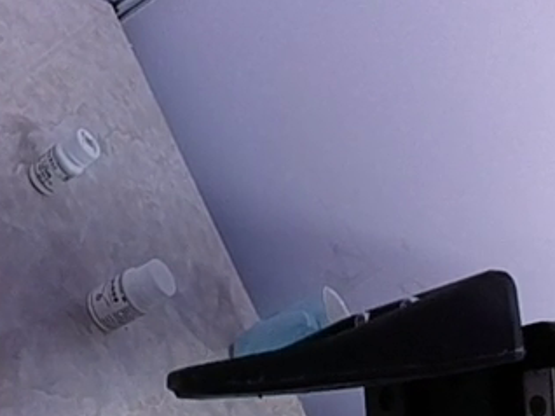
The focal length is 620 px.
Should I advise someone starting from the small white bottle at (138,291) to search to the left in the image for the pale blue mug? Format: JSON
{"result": "no"}
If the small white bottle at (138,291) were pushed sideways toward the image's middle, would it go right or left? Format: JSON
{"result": "right"}
